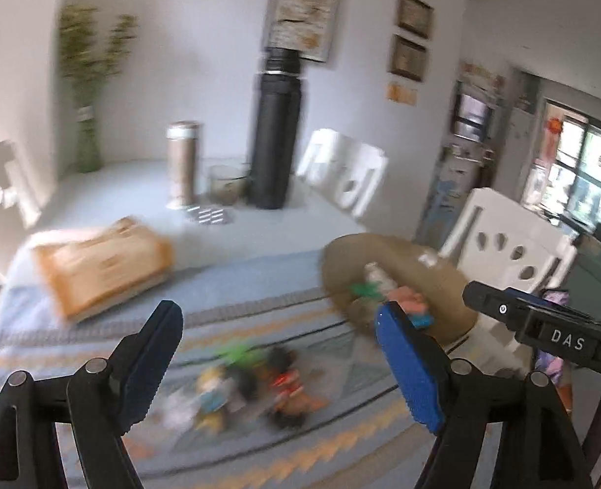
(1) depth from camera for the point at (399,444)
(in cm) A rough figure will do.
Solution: approximately 27 centimetres
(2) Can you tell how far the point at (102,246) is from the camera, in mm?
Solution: approximately 343 millimetres
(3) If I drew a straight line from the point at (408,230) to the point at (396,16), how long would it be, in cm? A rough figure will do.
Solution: approximately 128 centimetres
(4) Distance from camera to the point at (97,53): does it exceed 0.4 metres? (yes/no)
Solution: yes
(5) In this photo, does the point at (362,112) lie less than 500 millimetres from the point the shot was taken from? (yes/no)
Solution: no
